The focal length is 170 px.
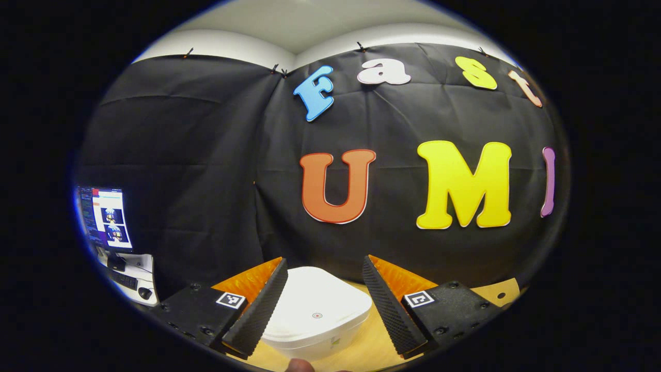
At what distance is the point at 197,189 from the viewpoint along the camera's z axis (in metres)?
0.59

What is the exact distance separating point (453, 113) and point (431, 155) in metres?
0.21

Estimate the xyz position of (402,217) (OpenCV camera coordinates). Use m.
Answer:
(0.233, 0.098, 0.483)

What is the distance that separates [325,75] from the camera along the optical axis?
641 millimetres

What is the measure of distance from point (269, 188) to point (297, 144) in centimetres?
26.7

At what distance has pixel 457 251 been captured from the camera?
38.0 cm

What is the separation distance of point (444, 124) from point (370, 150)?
0.29 m

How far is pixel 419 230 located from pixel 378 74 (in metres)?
0.72

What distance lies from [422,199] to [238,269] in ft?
3.06

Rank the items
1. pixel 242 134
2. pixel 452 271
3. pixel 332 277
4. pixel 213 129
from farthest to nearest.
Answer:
1. pixel 242 134
2. pixel 213 129
3. pixel 452 271
4. pixel 332 277

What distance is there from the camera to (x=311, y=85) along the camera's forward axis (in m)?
0.69

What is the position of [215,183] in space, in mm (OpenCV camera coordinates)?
(-534, -40, 645)

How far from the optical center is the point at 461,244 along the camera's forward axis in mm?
374

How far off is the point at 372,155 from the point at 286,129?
0.45 metres

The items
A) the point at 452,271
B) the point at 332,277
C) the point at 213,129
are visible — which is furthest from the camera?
the point at 213,129

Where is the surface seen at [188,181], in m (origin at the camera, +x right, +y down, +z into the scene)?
(-0.645, -0.050, 0.555)

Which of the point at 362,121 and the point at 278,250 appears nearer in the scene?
the point at 362,121

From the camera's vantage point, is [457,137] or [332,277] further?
[457,137]

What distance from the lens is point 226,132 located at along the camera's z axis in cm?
65.3

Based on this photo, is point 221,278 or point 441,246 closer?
point 441,246

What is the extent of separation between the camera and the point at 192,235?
1.872 ft

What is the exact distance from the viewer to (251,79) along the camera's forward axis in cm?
67.2

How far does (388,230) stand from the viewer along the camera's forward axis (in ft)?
1.66
